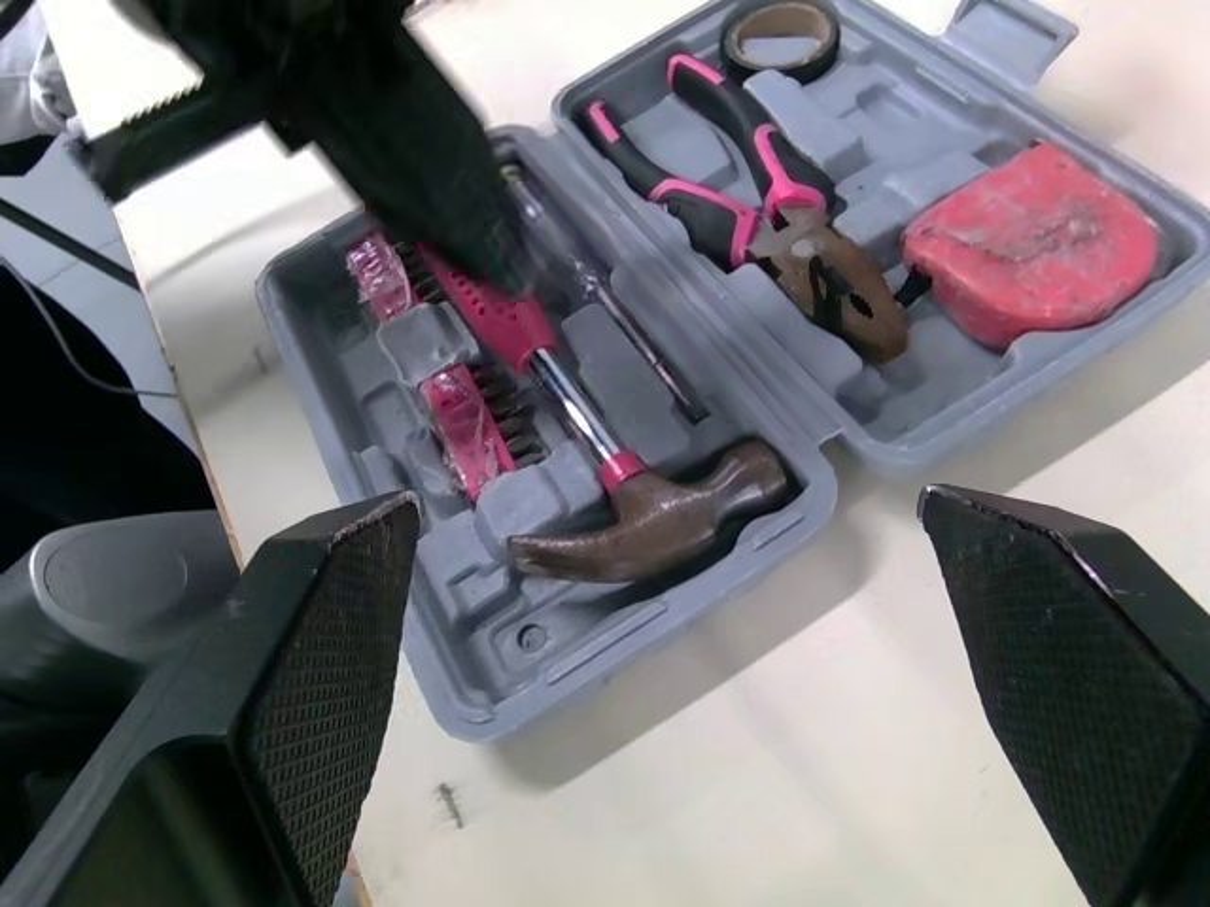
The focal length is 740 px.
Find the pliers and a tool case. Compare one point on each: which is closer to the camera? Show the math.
Pliers: at (825, 273), depth: about 22.2 cm
Tool case: at (914, 114), depth: about 25.4 cm
Compare the depths: 22.2 < 25.4
Closer to the camera: pliers
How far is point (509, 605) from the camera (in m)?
0.206
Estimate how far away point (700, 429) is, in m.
0.210
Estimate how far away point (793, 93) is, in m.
0.264
